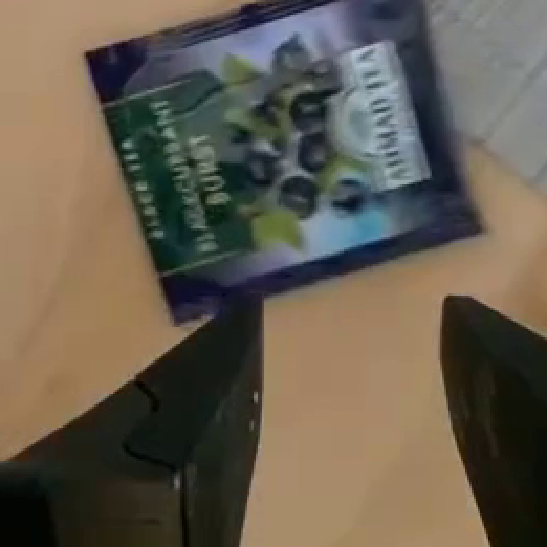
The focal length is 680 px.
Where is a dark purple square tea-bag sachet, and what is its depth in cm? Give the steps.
Pixel: (286, 139)
Edge pixels: (129, 189), (442, 95)
Size in pixels = √((442 - 129)² + (189 - 95)²) = 327 px
Physical size ≈ 7.6 cm
Depth = focal length × physical size / size in pixels = 680 × 7.6 / 327 = 15.8 cm
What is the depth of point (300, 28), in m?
0.15
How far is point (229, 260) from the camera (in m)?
0.16
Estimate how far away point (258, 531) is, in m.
0.17
